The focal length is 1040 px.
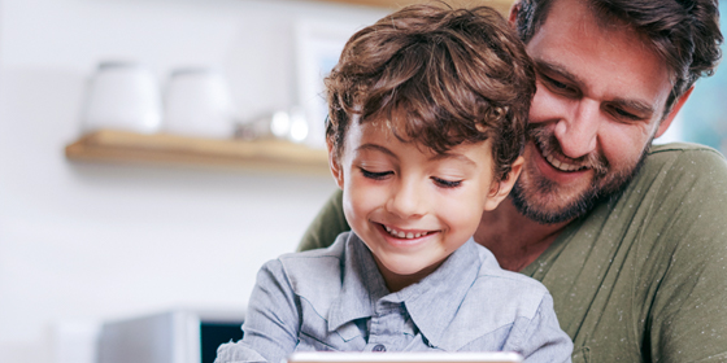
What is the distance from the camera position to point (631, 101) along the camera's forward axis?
1.15 m

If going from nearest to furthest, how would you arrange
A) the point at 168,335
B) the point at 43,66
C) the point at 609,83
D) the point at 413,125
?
the point at 413,125
the point at 609,83
the point at 168,335
the point at 43,66

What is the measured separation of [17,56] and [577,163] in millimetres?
1665

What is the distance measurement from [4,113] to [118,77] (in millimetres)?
281

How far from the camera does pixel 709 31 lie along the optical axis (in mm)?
1183

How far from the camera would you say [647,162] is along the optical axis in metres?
1.22

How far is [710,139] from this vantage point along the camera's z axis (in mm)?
3660

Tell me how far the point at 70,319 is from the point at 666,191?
1662 mm

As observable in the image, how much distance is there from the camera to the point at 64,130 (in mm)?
2463

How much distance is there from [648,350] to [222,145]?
1519 mm

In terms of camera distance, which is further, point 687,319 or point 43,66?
point 43,66

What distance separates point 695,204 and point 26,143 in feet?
5.67

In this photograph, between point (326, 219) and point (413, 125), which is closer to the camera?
point (413, 125)

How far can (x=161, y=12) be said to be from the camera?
2.61 m

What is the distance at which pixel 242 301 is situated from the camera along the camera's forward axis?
2.65 m

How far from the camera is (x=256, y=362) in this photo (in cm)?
91

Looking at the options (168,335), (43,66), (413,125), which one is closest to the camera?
(413,125)

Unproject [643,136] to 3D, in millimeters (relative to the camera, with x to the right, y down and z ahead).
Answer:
(311, -49, 1173)

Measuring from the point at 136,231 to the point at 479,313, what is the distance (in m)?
1.70

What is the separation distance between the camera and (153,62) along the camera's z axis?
8.52 feet

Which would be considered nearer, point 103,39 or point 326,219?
point 326,219

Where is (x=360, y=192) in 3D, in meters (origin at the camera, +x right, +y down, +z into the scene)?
(0.00, 0.01, 0.94)

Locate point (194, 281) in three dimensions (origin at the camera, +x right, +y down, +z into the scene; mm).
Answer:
(-426, 253, 2585)
